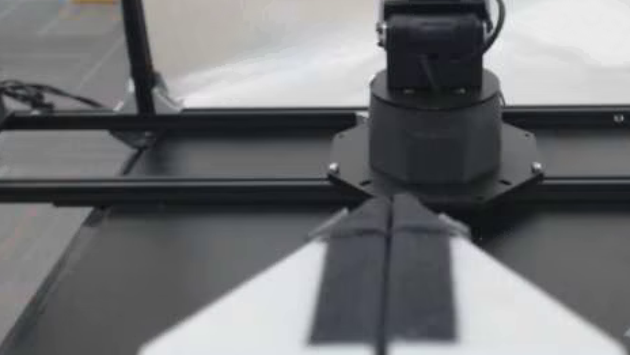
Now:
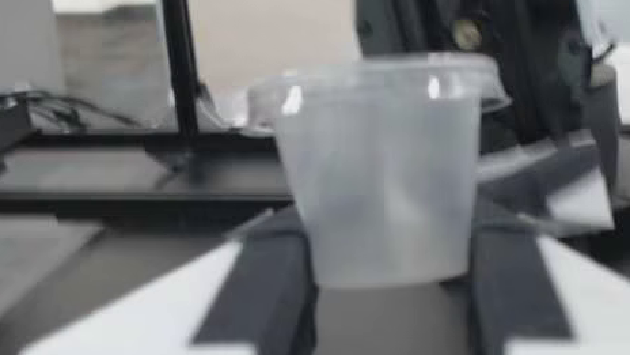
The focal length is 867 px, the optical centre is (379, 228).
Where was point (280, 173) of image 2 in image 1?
[231, 153]
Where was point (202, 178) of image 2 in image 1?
[164, 156]
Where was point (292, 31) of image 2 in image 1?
[231, 24]
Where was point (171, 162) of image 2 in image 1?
[133, 141]
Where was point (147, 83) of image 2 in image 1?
out of view
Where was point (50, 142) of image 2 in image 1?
[22, 123]
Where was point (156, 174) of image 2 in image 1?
[123, 154]
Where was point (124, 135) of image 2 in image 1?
[88, 116]
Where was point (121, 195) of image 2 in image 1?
[106, 181]
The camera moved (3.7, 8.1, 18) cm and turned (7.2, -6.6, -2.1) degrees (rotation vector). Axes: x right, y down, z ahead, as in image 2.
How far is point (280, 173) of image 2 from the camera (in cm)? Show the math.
In image 1: (231, 153)
Lens distortion: small
Corrected for the turn = (231, 153) rotated by (-7.2, 6.6, 2.1) degrees = (333, 259)
Parallax in y = 259 - 173 = 86 px
Pixels from centre = 259 - 228 = 31 px
Depth = (focal length * move down - pixels from centre * move ahead) / parallax = (867 * 8.1 - 31 * 18) / 86 = (7022.7 - 558) / 86 = 6464.7 / 86 = 75.2 cm
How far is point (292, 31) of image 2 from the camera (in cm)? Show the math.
In image 1: (231, 24)
Lens distortion: small
Corrected for the turn = (231, 24) rotated by (-7.2, 6.6, 2.1) degrees = (340, 135)
Parallax in y = 135 - 31 = 104 px
Pixels from centre = 135 - 228 = -93 px
Depth = (focal length * move down - pixels from centre * move ahead) / parallax = (867 * 8.1 - (-93) * 18) / 104 = (7022.7 - (-1674)) / 104 = 8696.7 / 104 = 83.6 cm
